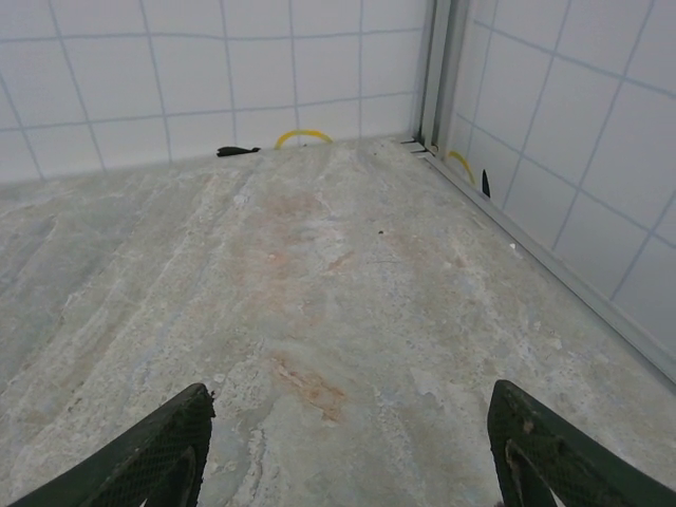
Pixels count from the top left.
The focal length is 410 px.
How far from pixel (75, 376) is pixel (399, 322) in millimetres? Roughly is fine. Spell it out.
one hundred eighty-five millimetres
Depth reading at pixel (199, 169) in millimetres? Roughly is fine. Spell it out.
four hundred fifteen millimetres
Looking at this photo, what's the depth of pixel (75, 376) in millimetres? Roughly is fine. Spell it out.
two hundred twenty-one millimetres
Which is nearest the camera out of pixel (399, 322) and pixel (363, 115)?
pixel (399, 322)
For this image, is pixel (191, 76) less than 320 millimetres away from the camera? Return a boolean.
false
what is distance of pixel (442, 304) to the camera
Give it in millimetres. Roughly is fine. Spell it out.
two hundred sixty-seven millimetres
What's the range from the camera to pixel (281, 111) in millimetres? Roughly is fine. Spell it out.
four hundred seventy-five millimetres
